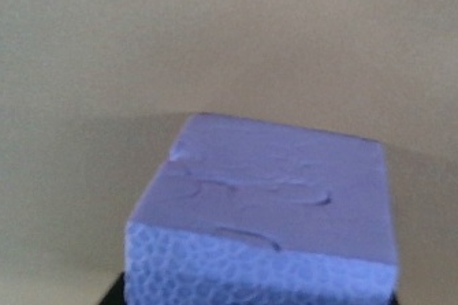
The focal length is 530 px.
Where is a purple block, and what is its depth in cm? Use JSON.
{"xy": [263, 266], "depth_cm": 11.0}
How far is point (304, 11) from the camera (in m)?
0.148
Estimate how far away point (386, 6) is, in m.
0.146
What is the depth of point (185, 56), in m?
0.157
